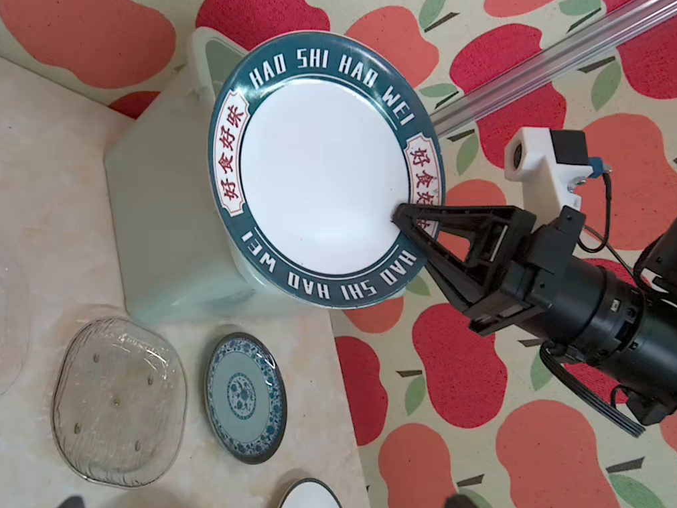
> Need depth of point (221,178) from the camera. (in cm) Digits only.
26.8
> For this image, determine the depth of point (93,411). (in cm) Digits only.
38.7
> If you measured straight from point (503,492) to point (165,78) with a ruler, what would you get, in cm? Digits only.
73.9
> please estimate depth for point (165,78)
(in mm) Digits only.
553
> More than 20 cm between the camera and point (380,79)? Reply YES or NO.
YES
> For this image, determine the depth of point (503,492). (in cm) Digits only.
72.1
